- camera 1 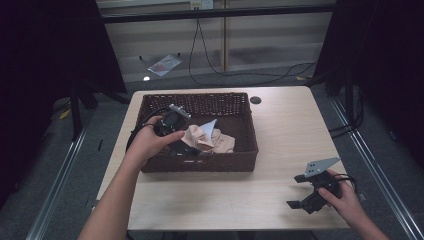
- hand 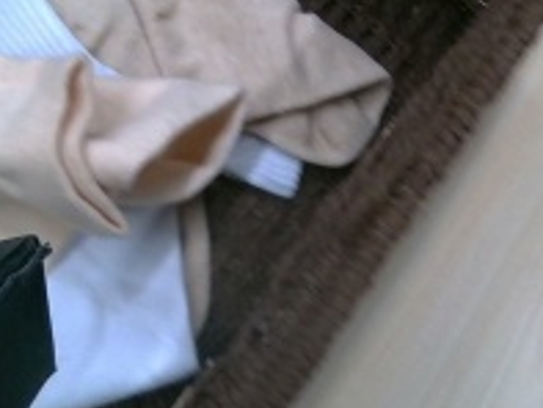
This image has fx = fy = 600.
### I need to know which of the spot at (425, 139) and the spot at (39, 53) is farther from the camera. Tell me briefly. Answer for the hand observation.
The spot at (39, 53) is the farther one.

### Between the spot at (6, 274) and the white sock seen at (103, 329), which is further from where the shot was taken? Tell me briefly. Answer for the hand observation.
The white sock seen at (103, 329) is the farther one.

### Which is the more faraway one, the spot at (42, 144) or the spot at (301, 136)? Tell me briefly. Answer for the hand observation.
Probably the spot at (301, 136).

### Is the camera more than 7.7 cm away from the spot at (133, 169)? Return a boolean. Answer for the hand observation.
True

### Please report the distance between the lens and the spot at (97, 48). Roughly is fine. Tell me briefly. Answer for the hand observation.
23 cm or so.

